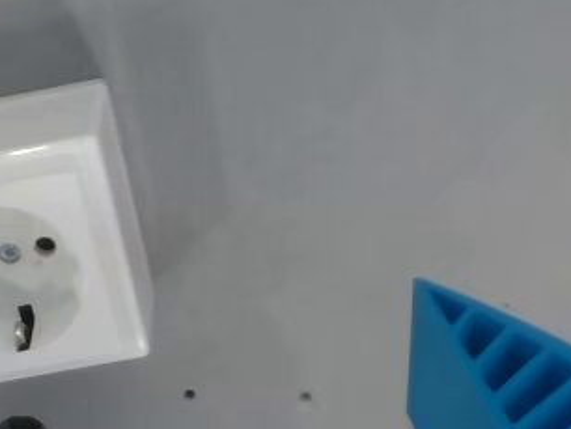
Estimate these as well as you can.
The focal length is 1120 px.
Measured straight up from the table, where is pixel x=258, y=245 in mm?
0 millimeters.
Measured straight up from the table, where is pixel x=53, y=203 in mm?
48 millimeters.
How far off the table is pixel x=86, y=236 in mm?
49 millimeters.
